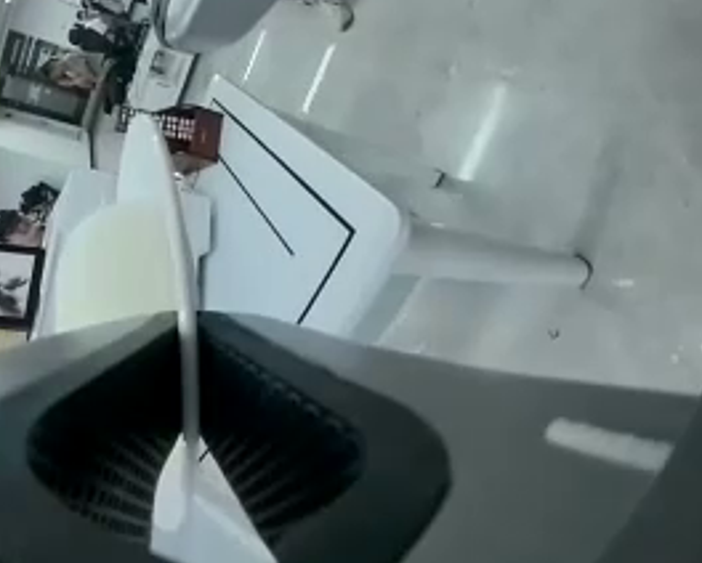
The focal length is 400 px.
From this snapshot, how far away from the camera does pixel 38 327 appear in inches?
17.62

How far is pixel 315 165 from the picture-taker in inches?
18.84

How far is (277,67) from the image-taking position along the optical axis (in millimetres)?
1942

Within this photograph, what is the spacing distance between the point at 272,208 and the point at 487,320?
79.1 centimetres

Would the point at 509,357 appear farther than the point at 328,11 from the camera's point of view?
No

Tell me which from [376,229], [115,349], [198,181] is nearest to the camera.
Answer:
[115,349]

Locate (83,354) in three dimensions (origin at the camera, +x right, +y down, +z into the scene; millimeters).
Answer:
(-56, 20, 80)

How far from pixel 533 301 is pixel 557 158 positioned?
356mm

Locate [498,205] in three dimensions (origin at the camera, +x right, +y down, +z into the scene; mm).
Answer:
(411, -187, 1157)

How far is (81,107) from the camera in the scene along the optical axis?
3.350 m

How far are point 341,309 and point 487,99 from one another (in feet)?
3.291

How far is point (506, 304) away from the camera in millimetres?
1116

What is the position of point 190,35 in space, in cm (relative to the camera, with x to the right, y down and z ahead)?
(-4.2, -6.8, 9.2)

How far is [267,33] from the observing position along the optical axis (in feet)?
6.637

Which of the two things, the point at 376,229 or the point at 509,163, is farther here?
the point at 509,163

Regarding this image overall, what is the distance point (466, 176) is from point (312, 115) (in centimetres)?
83.6

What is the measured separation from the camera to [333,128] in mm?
1626

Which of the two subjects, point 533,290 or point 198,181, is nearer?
point 198,181

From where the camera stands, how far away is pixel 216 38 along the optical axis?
9.7 cm

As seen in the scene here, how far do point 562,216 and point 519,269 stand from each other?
1.413ft

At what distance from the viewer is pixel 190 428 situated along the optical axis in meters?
0.108

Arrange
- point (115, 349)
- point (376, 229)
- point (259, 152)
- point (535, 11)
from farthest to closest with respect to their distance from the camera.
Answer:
point (535, 11), point (259, 152), point (376, 229), point (115, 349)

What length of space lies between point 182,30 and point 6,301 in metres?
0.560
